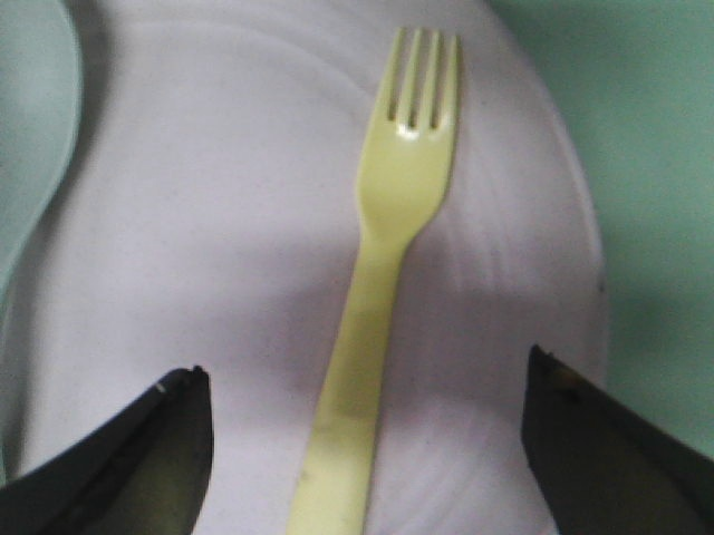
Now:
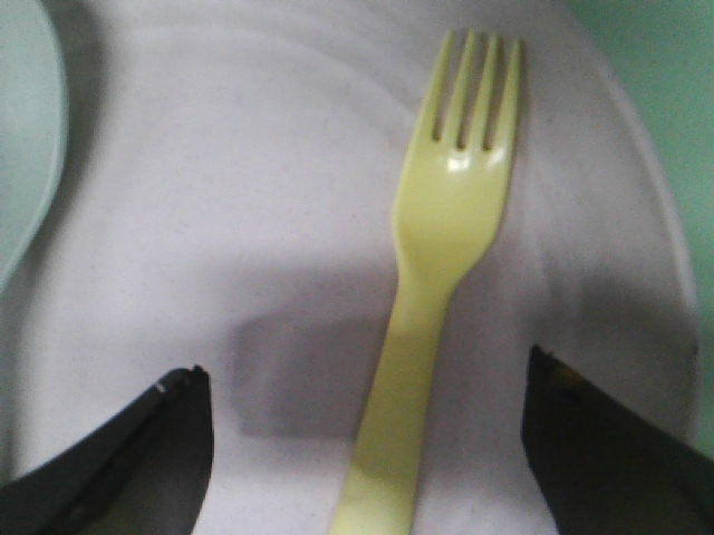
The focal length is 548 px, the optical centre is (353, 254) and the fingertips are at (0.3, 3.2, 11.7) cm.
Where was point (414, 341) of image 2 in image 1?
[374, 293]
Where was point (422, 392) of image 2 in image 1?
[381, 337]
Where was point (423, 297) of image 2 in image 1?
[381, 255]
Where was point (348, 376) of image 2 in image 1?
[318, 327]
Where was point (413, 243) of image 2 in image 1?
[373, 209]
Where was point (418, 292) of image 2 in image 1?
[377, 251]
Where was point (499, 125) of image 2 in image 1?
[443, 107]
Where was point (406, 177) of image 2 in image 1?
[367, 152]
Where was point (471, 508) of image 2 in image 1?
[427, 439]
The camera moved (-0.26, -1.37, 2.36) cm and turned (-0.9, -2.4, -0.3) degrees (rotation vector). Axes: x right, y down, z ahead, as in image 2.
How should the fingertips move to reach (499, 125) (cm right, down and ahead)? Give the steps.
Same point in image 1: (443, 107)
Lens distortion: small
Without the rotation = (443, 107) rotated by (0.9, 2.4, 0.3) degrees = (468, 97)
Disparity in x = 468 - 499 = -31 px
Pixels from centre = 468 - 353 = 115 px
Depth = (focal length * move right - pixels from centre * move ahead) / disparity = (548 * (-0.26) - 115 * 2.36) / (-31) = (-142.48 - 271.4) / (-31) = -413.88 / (-31) = 13.4 cm
Right of the camera = (x - centre x) * depth / focal length = (499 - 353) * 13.4 / 548 = 3.6 cm
Down from the camera = (y - centre y) * depth / focal length = (125 - 254) * 13.4 / 548 = -3.2 cm
Offset = (right, down, depth) - fingertips = (3.6, -3.2, 13.4) - (0.3, 3.2, 11.7) = (3.3, -6.4, 1.7) cm
Would the fingertips close on that exact spot? no
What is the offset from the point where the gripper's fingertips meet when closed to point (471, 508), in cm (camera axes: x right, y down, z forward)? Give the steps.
Same point in image 1: (427, 439)
Lens distortion: small
Without the rotation = (427, 439) rotated by (0.9, 2.4, 0.3) degrees = (449, 431)
Disparity in y = 431 - 508 = -77 px
Pixels from centre = 431 - 254 = 177 px
Depth = (focal length * move down - pixels from centre * move ahead) / disparity = (548 * (-1.37) - 177 * 2.36) / (-77) = (-750.76 - 417.72) / (-77) = -1168.48 / (-77) = 15.2 cm
Right of the camera = (x - centre x) * depth / focal length = (471 - 353) * 15.2 / 548 = 3.3 cm
Down from the camera = (y - centre y) * depth / focal length = (508 - 254) * 15.2 / 548 = 7.0 cm
Offset = (right, down, depth) - fingertips = (3.3, 7.0, 15.2) - (0.3, 3.2, 11.7) = (3.0, 3.8, 3.5) cm
Would the fingertips close on that exact spot? no
